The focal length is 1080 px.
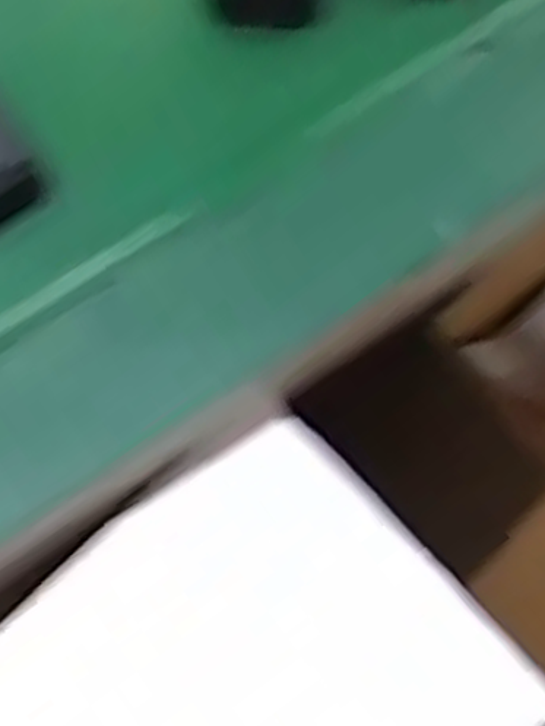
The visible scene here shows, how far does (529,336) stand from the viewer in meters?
0.883

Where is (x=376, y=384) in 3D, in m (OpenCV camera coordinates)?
(0.063, 0.015, 0.680)

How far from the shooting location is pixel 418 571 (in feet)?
1.214

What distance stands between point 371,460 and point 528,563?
11.6 centimetres

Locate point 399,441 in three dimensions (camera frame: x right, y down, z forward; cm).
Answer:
(7.9, 5.1, 68.7)

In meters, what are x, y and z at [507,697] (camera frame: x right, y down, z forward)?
(0.078, 0.112, 0.359)

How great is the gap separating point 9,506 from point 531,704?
185 millimetres

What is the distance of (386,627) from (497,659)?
0.039m

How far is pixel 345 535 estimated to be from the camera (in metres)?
0.370

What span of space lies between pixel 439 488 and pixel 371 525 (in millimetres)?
325

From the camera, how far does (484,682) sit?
14.18 inches

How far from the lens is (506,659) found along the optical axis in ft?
1.200

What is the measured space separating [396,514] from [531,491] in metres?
0.333

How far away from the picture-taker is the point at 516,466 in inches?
27.04

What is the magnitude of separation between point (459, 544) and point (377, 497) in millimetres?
335

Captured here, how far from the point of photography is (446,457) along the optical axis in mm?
686

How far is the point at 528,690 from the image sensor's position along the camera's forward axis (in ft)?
1.185

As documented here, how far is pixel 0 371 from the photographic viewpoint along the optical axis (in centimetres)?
33.8
